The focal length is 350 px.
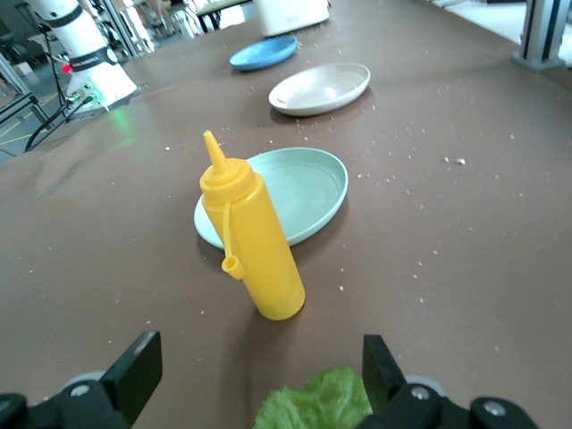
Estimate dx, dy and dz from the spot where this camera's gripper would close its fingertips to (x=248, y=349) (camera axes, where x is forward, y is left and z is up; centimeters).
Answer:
(13.9, 2.4, -5.8)

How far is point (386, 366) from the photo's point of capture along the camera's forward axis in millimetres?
119

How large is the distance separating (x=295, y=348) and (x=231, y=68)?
923 millimetres

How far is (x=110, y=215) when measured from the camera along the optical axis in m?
0.548

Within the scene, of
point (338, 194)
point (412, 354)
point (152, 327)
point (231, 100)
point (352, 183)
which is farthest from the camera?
point (231, 100)

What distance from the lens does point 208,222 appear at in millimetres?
431

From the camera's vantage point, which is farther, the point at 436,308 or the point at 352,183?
the point at 352,183

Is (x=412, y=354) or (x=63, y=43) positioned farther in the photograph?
(x=63, y=43)

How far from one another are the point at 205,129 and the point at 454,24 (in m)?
0.626

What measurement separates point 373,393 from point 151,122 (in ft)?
2.796

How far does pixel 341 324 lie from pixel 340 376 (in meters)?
0.049

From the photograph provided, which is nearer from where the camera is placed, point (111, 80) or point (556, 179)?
point (556, 179)

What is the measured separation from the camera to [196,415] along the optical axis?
0.890ft

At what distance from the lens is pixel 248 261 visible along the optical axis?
267mm

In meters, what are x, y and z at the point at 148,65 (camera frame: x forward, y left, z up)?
(1.392, 0.566, 0.610)

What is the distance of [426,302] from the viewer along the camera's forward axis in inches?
11.50

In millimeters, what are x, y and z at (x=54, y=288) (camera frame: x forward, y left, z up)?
(443, 302, -93)

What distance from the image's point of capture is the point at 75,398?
0.330 ft

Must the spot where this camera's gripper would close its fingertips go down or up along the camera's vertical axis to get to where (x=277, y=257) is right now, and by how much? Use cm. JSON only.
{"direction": "up", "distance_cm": 2.6}

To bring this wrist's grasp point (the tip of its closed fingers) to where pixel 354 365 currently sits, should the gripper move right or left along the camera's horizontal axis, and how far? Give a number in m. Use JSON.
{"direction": "right", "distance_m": 0.062}

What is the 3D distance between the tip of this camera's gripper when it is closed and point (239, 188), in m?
0.107

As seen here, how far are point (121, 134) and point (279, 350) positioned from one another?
0.743 metres

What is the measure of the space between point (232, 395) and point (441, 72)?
0.622 metres

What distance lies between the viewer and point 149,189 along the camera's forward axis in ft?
1.909

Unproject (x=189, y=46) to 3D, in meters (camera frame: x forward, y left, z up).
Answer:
(1.489, 0.430, 0.737)

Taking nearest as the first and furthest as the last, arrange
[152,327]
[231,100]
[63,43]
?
[152,327], [231,100], [63,43]

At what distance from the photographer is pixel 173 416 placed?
0.275 meters
